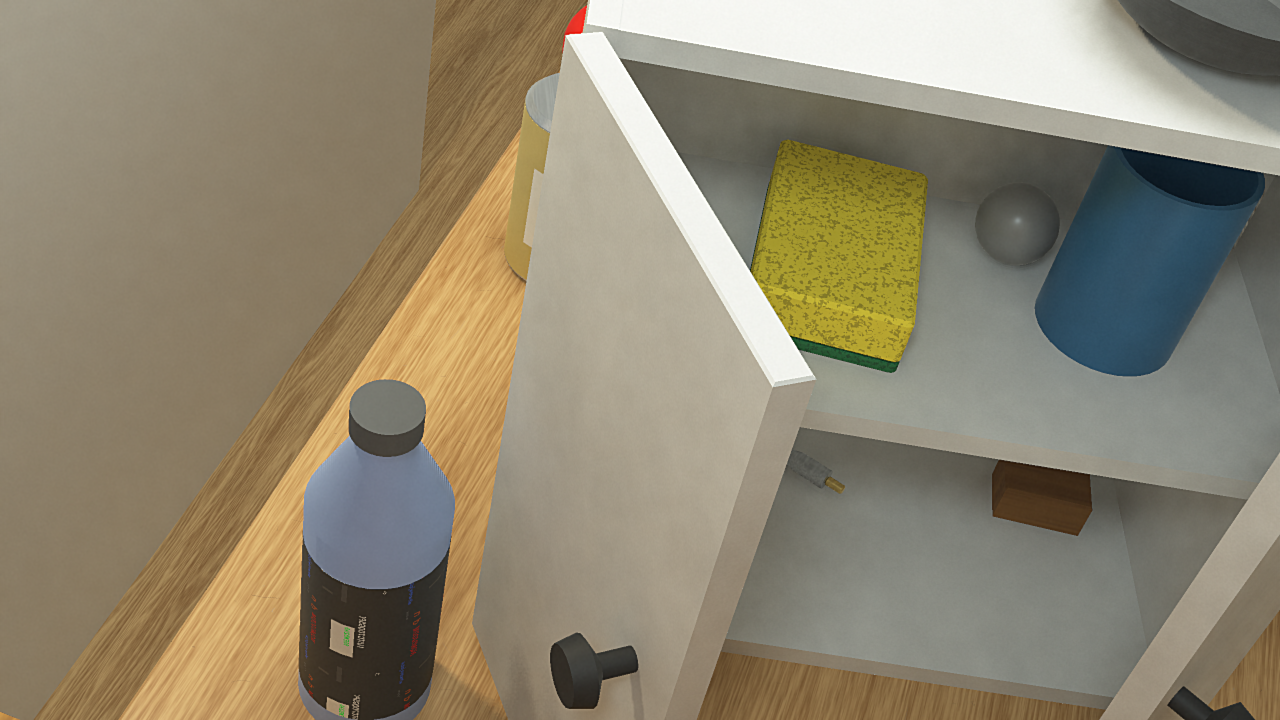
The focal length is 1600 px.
Measured from the camera, point column 630, row 407 is 0.55 meters away.
By my estimate, the mug at column 1142, row 257 is 0.69 meters from the camera.
From where the picture was taken, the bottle at column 374, row 563 is about 0.65 meters away.
